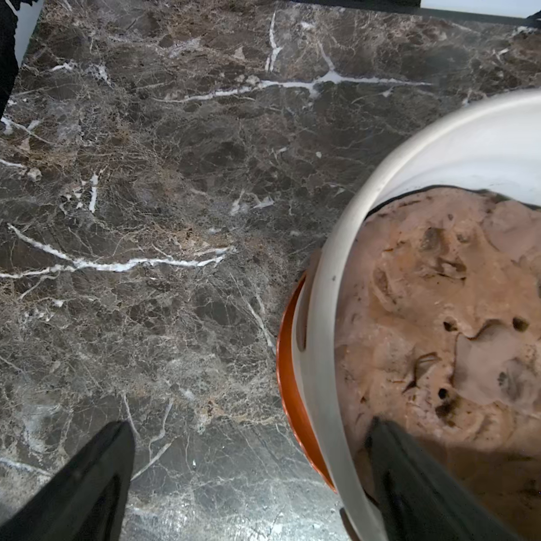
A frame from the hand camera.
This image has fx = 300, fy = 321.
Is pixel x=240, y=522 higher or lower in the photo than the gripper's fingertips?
lower
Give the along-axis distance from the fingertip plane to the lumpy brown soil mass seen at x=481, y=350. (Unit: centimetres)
5.7
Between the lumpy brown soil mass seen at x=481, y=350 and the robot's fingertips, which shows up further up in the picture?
the lumpy brown soil mass seen at x=481, y=350
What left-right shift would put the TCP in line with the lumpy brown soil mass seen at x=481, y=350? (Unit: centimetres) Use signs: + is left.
-11.9
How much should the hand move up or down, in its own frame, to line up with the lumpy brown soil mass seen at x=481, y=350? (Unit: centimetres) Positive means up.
-2.0
